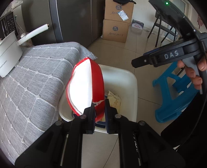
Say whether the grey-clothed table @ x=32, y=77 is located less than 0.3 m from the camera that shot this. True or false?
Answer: true
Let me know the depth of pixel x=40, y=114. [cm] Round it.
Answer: 13 cm from the camera.
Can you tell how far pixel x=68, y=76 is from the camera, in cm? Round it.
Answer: About 23 cm from the camera.
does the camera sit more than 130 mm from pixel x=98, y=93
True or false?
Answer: false
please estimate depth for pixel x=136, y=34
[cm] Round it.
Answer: 131 cm or so.
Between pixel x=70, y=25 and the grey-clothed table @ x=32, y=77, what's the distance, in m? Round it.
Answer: My estimate is 0.44 m.
